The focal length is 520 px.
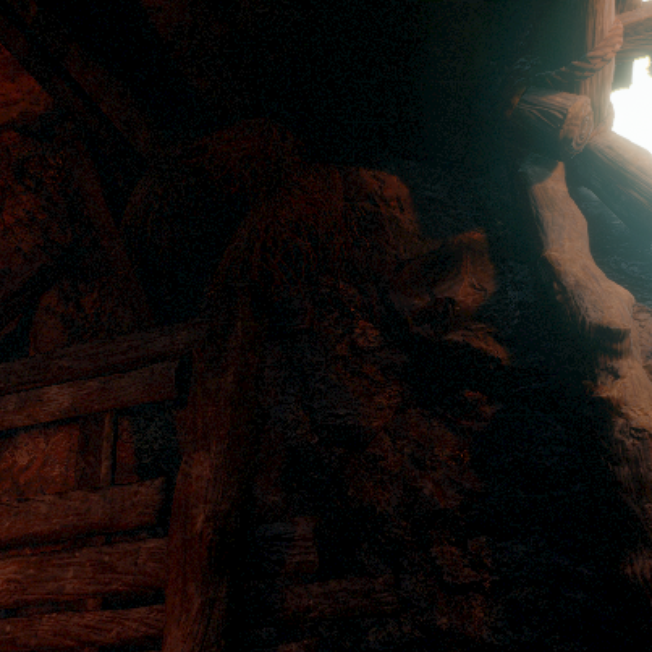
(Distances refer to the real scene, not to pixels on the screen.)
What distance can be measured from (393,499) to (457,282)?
52.6 inches

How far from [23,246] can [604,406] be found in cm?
372

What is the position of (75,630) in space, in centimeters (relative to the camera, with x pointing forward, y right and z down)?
(269, -117, 145)

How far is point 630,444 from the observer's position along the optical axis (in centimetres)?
212

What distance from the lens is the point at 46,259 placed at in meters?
3.65

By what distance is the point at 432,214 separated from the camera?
131 inches

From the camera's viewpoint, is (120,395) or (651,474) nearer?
(651,474)

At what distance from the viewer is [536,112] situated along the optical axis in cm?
276

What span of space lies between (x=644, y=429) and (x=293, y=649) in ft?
5.83

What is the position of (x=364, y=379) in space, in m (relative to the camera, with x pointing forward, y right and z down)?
(3.23, 0.26, 0.33)

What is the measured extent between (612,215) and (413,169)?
1.36m

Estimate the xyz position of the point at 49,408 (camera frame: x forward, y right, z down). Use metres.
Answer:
(3.48, -1.68, 0.51)

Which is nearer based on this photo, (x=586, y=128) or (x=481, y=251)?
(x=586, y=128)

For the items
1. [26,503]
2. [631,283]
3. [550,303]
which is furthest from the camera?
[26,503]

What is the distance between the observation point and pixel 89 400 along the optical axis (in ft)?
11.1

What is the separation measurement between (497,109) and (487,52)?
1.01 ft

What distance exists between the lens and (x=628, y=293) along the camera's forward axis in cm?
259

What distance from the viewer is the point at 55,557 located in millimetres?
2930

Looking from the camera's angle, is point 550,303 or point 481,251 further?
point 481,251

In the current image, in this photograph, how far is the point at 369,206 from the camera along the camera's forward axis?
3317 mm

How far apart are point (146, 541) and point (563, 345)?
2355 millimetres

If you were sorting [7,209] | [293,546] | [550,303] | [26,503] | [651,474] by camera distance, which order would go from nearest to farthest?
[651,474]
[293,546]
[550,303]
[26,503]
[7,209]

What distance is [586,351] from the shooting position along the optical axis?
2428 millimetres
